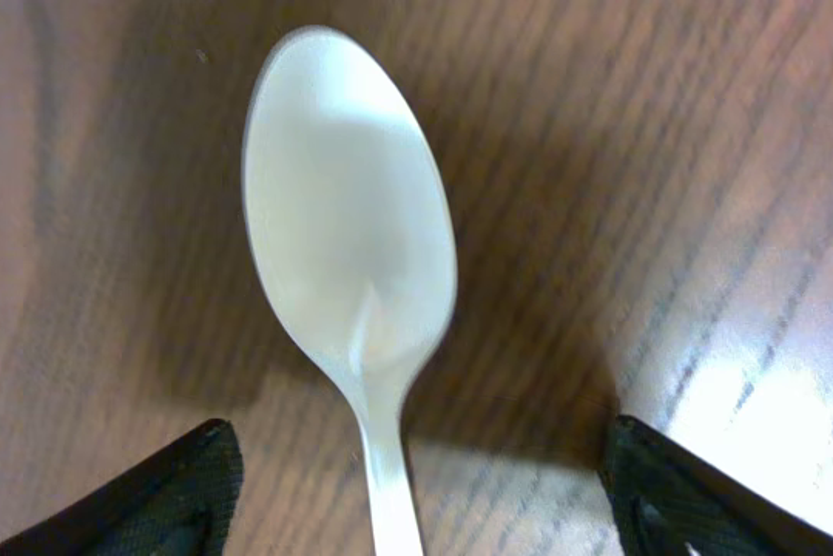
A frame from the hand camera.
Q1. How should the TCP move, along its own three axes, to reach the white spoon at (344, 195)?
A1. 1.3 cm left / 4.6 cm up / 2.0 cm forward.

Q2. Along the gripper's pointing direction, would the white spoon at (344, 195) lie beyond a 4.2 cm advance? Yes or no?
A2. No.

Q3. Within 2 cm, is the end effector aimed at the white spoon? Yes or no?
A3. No.

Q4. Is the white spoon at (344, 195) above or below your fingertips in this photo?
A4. Above.

